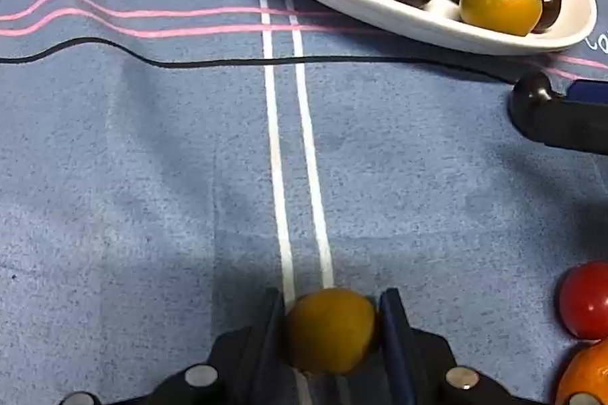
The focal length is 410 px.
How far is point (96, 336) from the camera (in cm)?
10.9
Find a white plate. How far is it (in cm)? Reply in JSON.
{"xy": [577, 9], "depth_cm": 21.1}
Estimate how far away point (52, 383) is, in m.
0.10
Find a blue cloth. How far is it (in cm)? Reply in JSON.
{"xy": [7, 239], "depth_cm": 11.3}
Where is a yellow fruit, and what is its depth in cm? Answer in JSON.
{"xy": [331, 324], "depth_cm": 10.8}
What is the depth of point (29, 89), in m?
0.14
